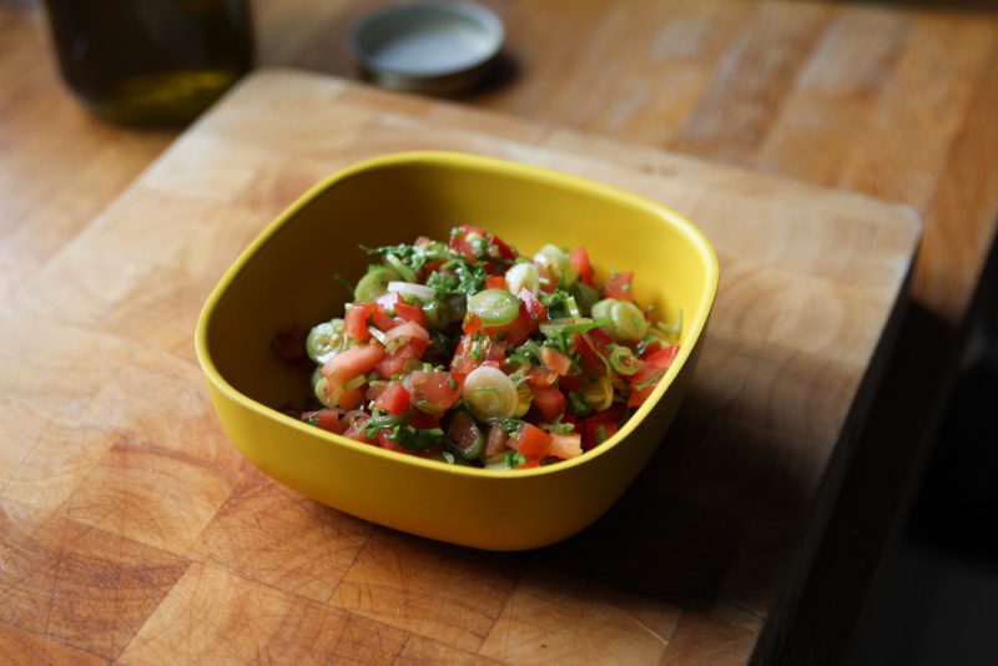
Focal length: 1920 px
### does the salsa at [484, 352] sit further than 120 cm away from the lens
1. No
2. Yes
1

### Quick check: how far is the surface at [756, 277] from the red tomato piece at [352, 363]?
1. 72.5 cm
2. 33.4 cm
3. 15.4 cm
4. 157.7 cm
3

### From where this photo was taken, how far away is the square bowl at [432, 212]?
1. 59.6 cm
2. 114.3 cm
1

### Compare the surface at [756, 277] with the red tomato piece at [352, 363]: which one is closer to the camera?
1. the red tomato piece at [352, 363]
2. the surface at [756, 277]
1

